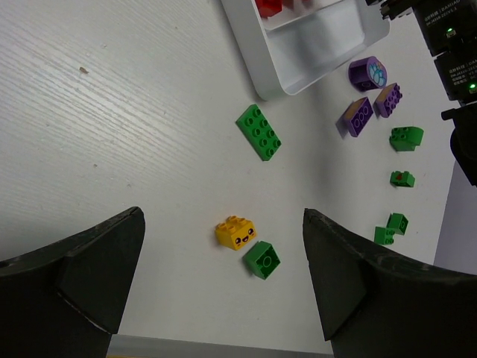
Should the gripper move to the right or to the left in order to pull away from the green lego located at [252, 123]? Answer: left
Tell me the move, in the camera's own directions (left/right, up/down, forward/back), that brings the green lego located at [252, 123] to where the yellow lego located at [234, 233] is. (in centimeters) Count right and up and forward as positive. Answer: [-2.1, -12.1, -2.9]
